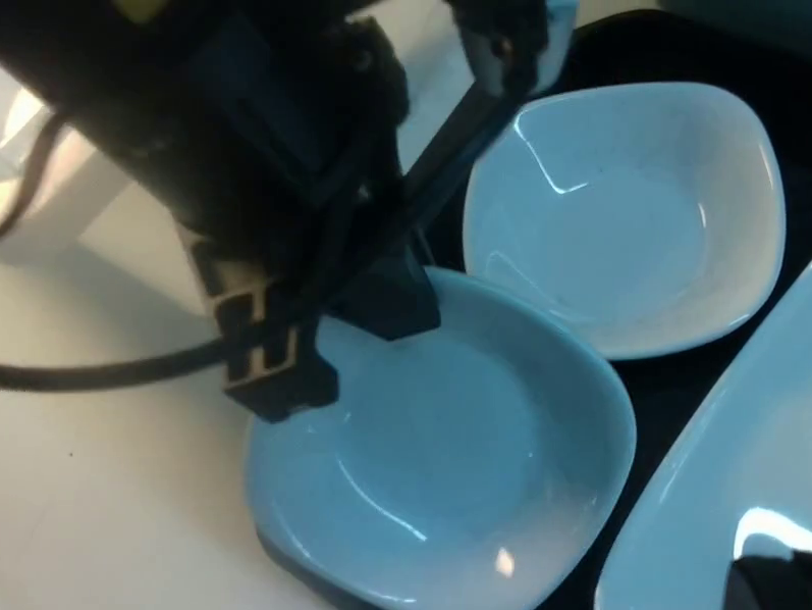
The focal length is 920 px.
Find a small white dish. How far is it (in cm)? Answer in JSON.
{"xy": [625, 205], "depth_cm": 40.6}
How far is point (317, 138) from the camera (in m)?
0.24
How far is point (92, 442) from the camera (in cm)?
43.5
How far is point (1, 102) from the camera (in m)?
0.53
